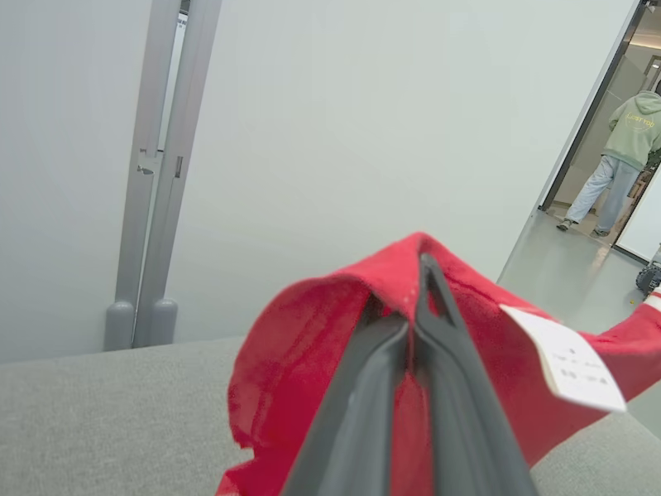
- depth at pixel x=77, y=438: 35 centimetres.
- pixel x=638, y=233 distance from viewpoint: 329 centimetres.
- range delta pixel x=31, y=22 minus pixel x=83, y=452: 16 centimetres.
- range pixel x=502, y=173 to pixel x=83, y=452: 100 centimetres.
- camera range to pixel x=260, y=125: 68 centimetres.
- pixel x=502, y=173 observed depth: 101 centimetres.
- pixel x=38, y=350 camera range: 71 centimetres.
